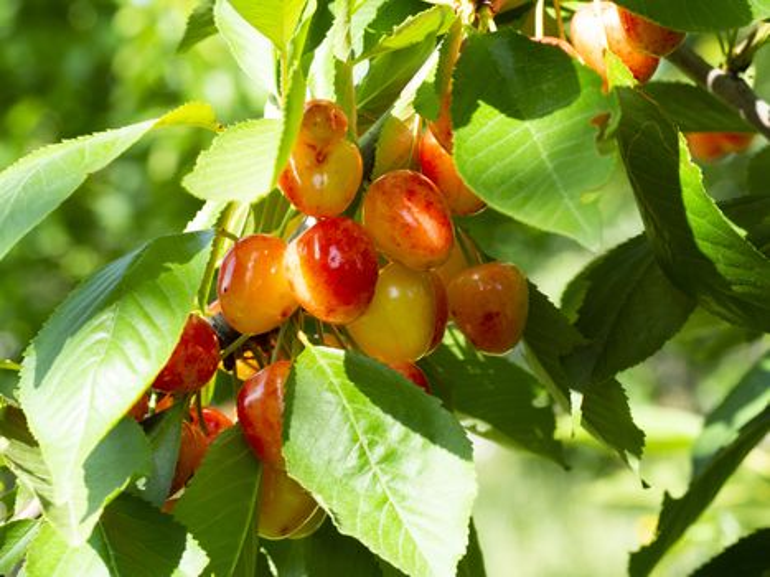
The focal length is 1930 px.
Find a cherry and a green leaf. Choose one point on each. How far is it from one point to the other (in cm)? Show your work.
Cherry: at (332, 269), depth ≈ 39.4 cm
Green leaf: at (106, 361), depth ≈ 36.9 cm
Difference across the image ≈ 4.6 cm
Depth difference = 39.4 - 36.9 = 2.5 cm
Straight-line distance = sqrt(difference across the image^2 + depth difference^2) = sqrt(4.6^2 + 2.5^2) = 5.2 cm
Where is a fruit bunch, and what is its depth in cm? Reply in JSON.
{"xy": [338, 292], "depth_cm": 40.2}
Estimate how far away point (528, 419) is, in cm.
53.6
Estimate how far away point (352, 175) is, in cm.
40.3
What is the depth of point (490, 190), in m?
0.370
